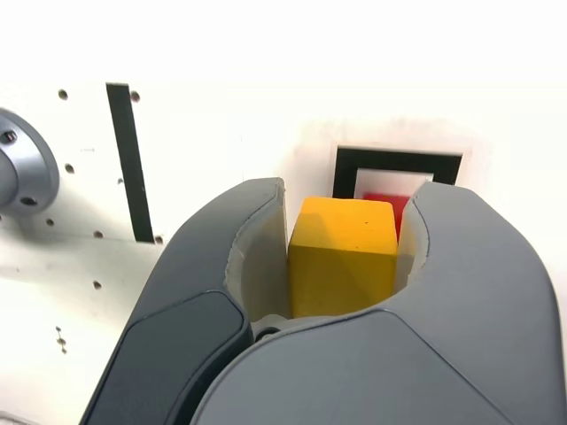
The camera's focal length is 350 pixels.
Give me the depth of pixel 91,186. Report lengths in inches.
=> 12.6 inches
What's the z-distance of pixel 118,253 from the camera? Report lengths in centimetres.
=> 35.2 centimetres
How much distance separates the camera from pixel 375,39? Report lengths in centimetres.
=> 24.1 centimetres
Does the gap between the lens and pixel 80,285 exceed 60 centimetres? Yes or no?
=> no
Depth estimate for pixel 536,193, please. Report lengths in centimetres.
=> 27.4 centimetres
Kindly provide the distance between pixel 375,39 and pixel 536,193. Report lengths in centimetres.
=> 17.7 centimetres
